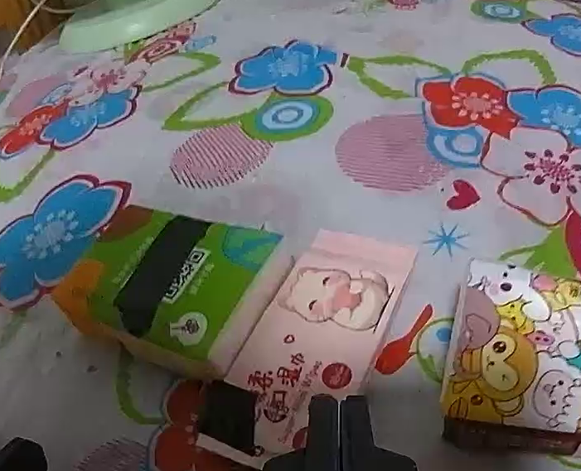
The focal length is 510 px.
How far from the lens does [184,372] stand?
0.157m

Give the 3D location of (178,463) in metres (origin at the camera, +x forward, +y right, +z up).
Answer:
(0.141, -0.035, -0.068)

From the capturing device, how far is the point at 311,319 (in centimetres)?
15.9

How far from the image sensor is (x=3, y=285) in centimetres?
21.5

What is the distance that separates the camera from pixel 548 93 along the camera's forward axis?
0.258 m

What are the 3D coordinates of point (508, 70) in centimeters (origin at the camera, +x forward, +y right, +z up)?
(28.3, 13.1, 10.4)

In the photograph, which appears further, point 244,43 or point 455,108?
point 244,43

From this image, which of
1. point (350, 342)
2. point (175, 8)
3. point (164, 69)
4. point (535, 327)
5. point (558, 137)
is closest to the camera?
point (535, 327)

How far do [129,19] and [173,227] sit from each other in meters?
0.327

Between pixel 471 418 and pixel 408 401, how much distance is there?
0.031 metres

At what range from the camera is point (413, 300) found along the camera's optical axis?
170mm

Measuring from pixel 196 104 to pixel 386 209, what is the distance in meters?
0.153

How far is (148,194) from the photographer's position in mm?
241

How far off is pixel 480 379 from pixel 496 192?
10.6 cm

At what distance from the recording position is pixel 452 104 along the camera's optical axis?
258mm

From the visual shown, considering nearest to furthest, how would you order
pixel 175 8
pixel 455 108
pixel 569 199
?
pixel 569 199, pixel 455 108, pixel 175 8

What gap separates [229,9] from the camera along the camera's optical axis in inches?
17.28

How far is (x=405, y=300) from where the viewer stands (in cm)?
17.2

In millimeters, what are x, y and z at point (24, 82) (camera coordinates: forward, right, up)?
(418, -250, 147)

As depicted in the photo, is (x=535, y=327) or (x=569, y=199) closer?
(x=535, y=327)

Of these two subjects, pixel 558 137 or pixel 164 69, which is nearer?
pixel 558 137

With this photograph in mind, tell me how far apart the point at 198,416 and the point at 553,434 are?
10.4cm

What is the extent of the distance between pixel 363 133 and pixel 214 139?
78mm
